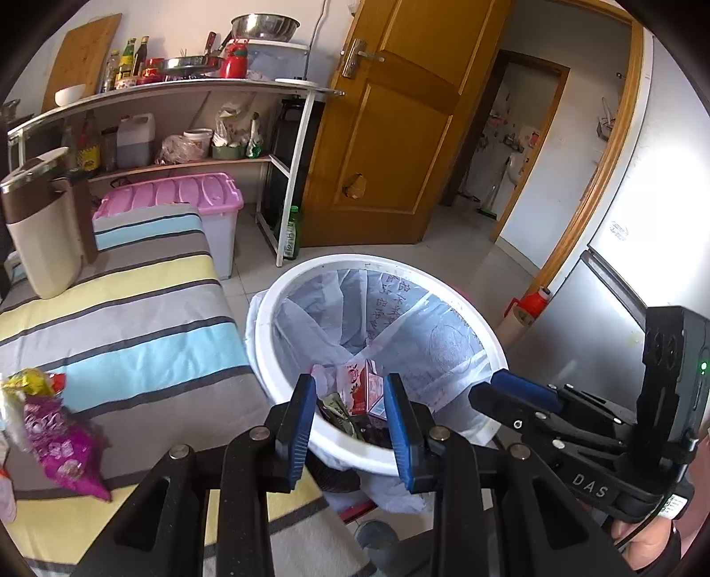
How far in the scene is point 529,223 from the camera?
1.934 meters

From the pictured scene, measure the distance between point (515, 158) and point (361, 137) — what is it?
9.615ft

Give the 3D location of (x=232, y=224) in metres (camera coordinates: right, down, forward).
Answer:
(-0.386, -0.278, 0.792)

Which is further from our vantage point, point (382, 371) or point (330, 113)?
point (330, 113)

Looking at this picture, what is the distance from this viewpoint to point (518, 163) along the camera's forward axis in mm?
2639

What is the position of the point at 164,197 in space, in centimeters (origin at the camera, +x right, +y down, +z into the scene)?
(-62.7, -37.7, 69.6)

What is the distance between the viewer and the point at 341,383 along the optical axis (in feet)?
1.144

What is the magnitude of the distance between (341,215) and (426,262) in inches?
23.28

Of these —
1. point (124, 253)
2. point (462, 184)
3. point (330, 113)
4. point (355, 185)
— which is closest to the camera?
point (124, 253)

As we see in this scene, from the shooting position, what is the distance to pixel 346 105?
843 millimetres

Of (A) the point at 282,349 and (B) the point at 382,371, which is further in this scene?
(B) the point at 382,371

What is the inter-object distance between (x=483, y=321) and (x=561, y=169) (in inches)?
89.68

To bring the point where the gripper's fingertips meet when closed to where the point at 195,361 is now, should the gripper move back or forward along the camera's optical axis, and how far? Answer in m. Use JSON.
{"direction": "forward", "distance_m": 0.038}

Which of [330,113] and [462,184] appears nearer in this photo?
[330,113]

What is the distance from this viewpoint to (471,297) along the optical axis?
4.621ft

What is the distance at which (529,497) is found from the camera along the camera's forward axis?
45 millimetres

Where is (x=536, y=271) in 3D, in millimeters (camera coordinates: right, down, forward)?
(1641, -343, 2002)

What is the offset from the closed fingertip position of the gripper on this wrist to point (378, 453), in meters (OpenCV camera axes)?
(0.017, 0.053, 0.020)

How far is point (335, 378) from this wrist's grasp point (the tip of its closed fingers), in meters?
0.233

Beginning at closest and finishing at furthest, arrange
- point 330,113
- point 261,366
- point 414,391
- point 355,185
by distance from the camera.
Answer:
point 261,366, point 414,391, point 330,113, point 355,185

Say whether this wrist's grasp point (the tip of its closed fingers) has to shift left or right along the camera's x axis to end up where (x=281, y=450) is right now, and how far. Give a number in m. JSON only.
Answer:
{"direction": "left", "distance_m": 0.021}

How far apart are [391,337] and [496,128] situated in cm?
335.1

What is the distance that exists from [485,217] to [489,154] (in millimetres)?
813

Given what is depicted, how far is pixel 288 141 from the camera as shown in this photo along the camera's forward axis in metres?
0.954

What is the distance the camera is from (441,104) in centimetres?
97.4

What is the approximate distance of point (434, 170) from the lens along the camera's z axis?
4.183ft

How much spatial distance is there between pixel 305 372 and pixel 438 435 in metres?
0.258
